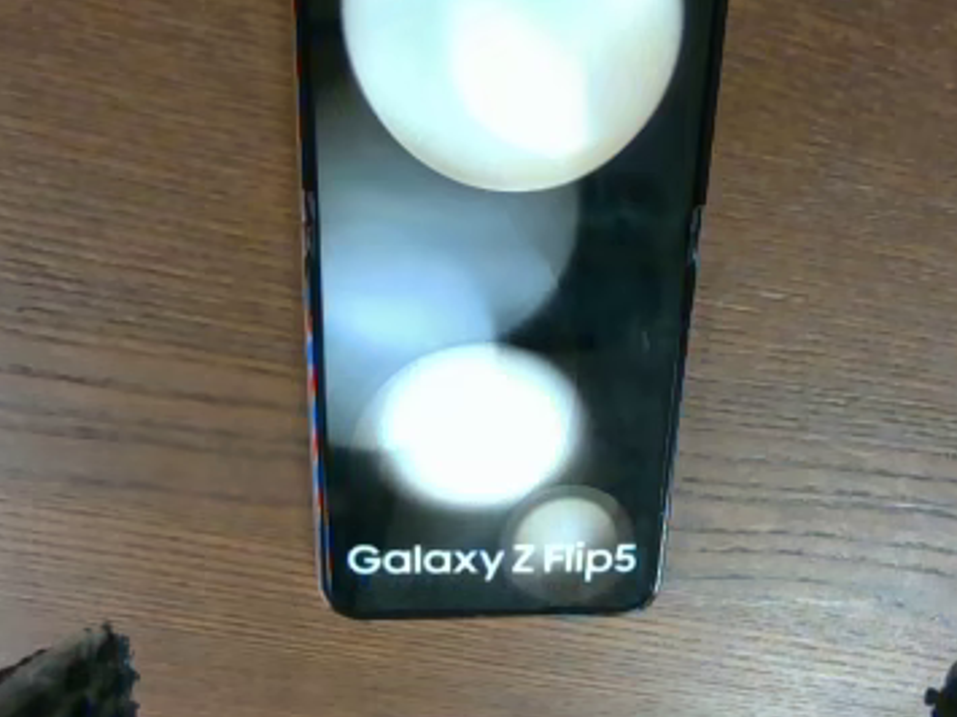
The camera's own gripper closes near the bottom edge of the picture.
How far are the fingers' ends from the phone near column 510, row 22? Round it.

approximately 0.11 m

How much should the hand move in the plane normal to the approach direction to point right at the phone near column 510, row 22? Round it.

left: 0.01 m / up: 0.06 m

